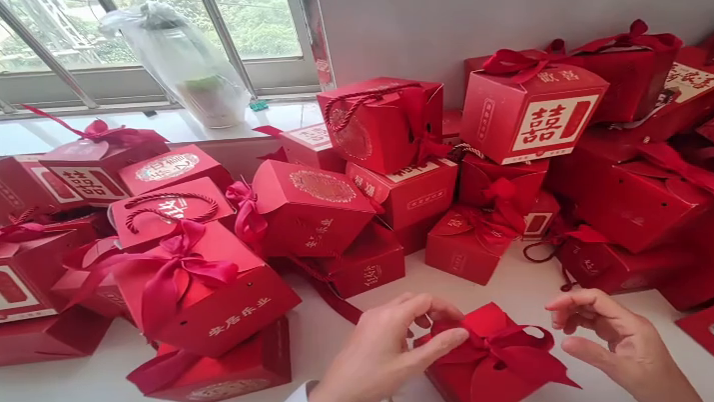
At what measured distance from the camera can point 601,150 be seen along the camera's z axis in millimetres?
334

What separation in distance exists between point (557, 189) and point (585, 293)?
0.22 meters

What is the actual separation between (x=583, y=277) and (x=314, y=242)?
0.34m

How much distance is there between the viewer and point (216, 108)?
0.49m

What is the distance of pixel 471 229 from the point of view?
35.5cm

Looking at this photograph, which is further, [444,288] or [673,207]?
[444,288]

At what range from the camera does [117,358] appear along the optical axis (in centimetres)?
37.7

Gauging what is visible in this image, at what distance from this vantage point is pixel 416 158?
0.33m

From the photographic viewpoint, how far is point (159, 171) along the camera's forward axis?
1.268 ft

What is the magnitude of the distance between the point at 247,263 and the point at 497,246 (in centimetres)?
26.0

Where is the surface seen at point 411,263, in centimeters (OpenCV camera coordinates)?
(7.8, 11.8, 43.5)

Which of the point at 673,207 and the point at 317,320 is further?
the point at 317,320

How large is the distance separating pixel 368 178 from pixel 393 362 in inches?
9.28

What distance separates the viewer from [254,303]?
0.836 feet

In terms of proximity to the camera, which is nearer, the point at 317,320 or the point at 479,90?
the point at 479,90

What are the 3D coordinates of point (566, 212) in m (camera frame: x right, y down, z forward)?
(0.275, 0.019, 0.385)

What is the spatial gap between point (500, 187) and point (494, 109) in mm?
99

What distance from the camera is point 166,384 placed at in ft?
0.84

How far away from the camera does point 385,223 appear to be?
0.36 m

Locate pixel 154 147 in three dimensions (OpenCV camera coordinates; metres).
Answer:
(-0.249, -0.086, 0.441)

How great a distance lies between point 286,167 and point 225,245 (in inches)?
4.45
